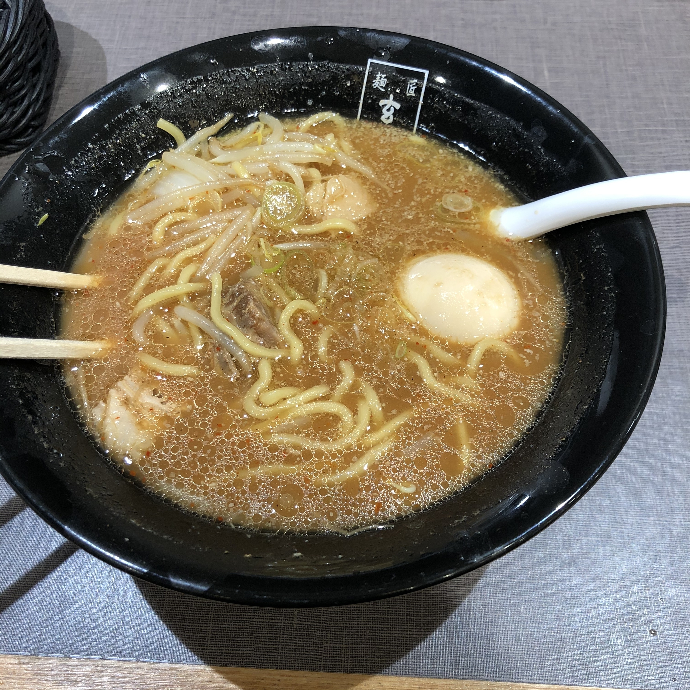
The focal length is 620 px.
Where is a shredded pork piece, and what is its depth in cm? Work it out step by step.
Position in the image: (132, 415)
Endpoints: (114, 455), (148, 376)
Size in the image = √((148 − 114)² + (455 − 376)²) = 86 px
Actual size ≈ 2.6 cm
Depth = focal length × actual size / size in the image = 620 × 2.6 / 86 = 18.7 cm
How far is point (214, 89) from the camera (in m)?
0.239
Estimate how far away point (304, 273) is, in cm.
22.2
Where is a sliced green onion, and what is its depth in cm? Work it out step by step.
Position in the image: (281, 205)
Endpoints: (271, 227), (292, 183)
Size in the image = √((292 − 271)² + (227 − 183)²) = 49 px
Actual size ≈ 1.8 cm
Depth = focal length × actual size / size in the image = 620 × 1.8 / 49 = 22.8 cm
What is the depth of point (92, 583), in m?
0.195
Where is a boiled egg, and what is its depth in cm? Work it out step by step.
Position in the image: (460, 296)
Endpoints: (399, 278), (518, 316)
Size in the image = √((518 − 399)² + (316 − 278)²) = 125 px
Actual size ≈ 4.2 cm
Depth = focal length × actual size / size in the image = 620 × 4.2 / 125 = 20.8 cm
